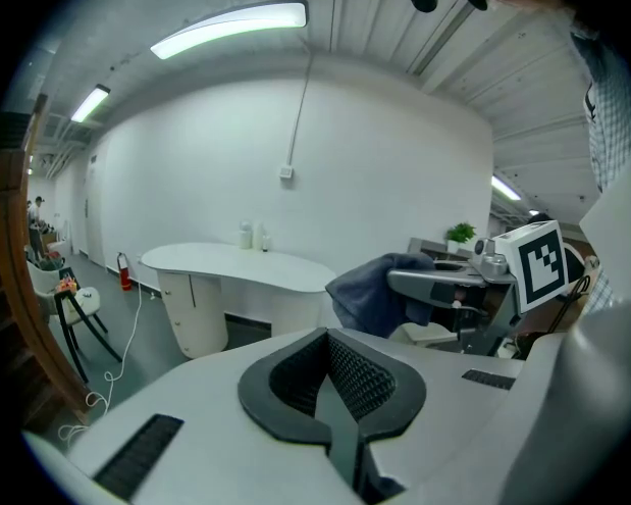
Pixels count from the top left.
From the camera's point of view, is the table at (239,263) or the spot at (322,226) farther away?
spot at (322,226)
Measure the table at (239,263) to the spot at (382,217), straight line. Measure in centimeters.
101.6
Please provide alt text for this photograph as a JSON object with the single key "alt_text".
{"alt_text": "Fisheye view from a robot-mounted camera of a white-walled room with a curved white table, a dark blue cloth draped near a robotic device, and a black-and-white square marker."}
How far do you reckon the spot at (335,345) is from the spot at (193,168) (centimeters)?
162.1
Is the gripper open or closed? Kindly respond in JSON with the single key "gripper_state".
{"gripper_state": "open"}
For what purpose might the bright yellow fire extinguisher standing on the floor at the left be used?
The fire extinguisher is red rather than yellow, and it would be used to put out fires.
